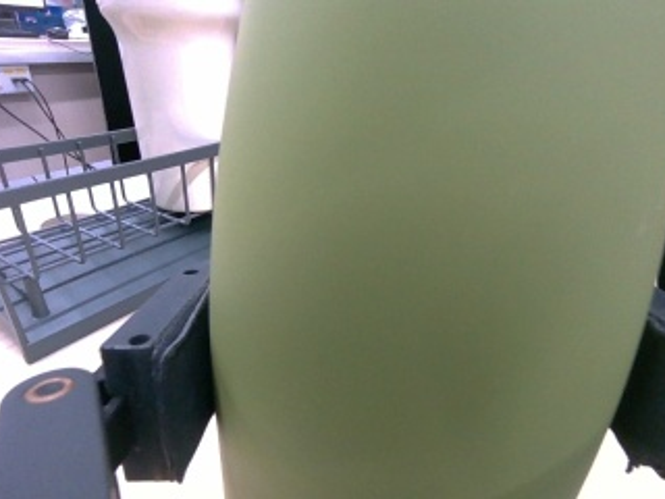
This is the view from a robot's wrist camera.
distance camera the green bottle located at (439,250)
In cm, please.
5 cm
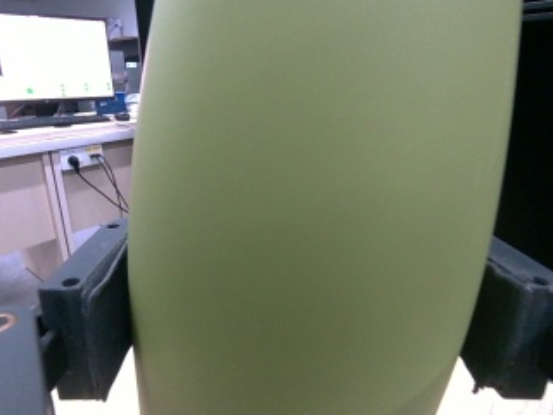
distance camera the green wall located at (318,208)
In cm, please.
5 cm
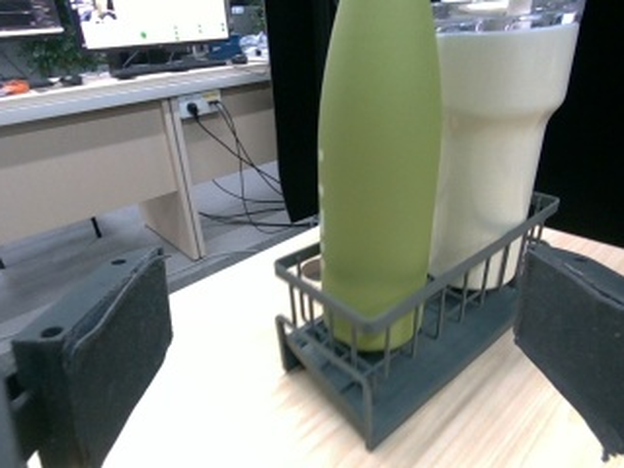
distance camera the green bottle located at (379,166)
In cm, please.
22 cm
